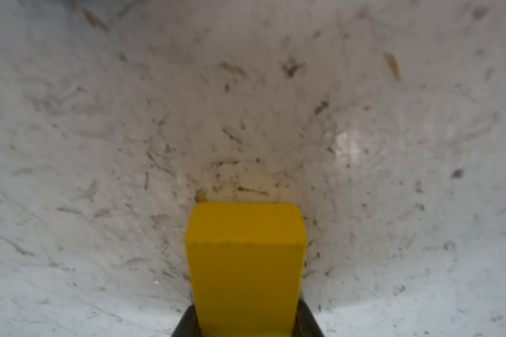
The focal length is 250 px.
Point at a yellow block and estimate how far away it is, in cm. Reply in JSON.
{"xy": [246, 330], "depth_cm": 8.0}
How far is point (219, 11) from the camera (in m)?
0.050
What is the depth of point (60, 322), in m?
0.100
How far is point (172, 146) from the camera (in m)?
0.063
